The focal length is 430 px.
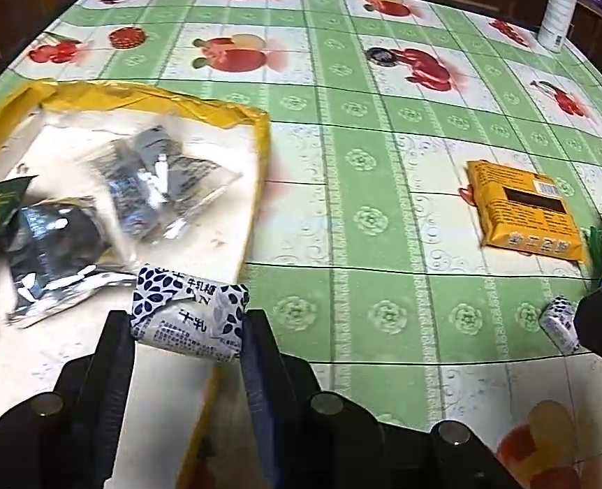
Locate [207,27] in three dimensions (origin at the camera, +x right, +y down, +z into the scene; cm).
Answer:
(-9.6, -24.5, 43.5)

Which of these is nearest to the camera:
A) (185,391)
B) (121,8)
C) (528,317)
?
(185,391)

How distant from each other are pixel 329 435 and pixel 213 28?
46.6cm

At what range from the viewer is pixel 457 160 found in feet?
1.087

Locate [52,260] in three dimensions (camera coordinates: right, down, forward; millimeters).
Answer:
(-126, 10, 195)

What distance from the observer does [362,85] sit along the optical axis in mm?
385

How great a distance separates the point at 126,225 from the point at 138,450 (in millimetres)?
120

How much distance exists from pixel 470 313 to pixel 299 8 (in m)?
0.437

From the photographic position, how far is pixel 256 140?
0.266m

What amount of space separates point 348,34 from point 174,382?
42.3 centimetres

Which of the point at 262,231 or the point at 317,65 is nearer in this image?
the point at 262,231

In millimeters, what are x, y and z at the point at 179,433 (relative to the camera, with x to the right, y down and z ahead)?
(-51, 87, 178)

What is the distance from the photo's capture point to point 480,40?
514 millimetres

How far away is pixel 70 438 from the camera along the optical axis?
0.220 ft

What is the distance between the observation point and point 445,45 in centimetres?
48.3

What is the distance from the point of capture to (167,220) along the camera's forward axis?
224mm

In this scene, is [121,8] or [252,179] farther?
[121,8]

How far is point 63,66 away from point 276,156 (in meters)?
0.254

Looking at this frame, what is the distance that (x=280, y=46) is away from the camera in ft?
1.376

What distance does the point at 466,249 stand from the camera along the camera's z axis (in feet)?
0.898

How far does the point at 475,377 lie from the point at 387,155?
177 mm

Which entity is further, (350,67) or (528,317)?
(350,67)

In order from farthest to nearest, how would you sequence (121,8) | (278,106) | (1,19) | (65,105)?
(1,19)
(121,8)
(278,106)
(65,105)
